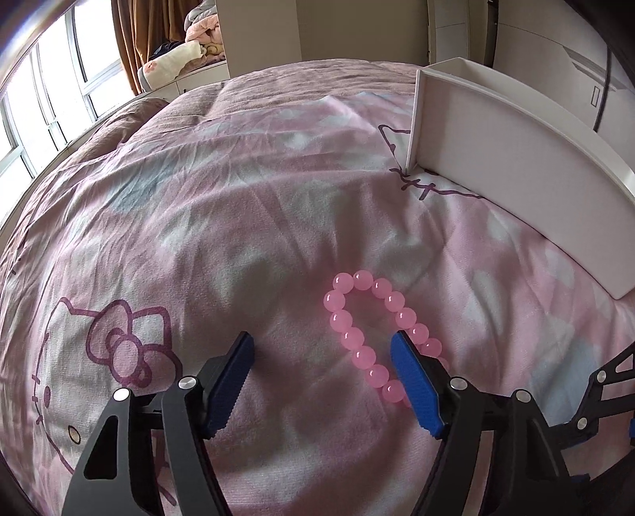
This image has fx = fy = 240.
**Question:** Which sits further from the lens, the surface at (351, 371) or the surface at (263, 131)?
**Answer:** the surface at (263, 131)

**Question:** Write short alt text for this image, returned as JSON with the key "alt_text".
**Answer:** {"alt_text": "Gripper fingers above a pink beaded bracelet on a pink bedspread, with a white box nearby"}

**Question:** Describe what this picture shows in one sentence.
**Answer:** A robot gripper with blue-padded fingers reaches over a pink bedspread where a pink beaded bracelet lies near an open white box, with windows and a curtain in the background.

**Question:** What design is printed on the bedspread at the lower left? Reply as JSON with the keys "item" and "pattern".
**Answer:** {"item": "bedspread", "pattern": "outlined cartoon cat face with a bow"}

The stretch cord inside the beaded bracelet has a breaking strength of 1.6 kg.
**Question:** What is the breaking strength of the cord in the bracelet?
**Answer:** The cord's breaking strength is 1.6 kg.

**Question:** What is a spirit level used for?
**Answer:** A spirit level is used to check whether a surface is perfectly horizontal or vertical.

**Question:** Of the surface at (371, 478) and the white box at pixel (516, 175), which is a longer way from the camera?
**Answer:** the white box at pixel (516, 175)

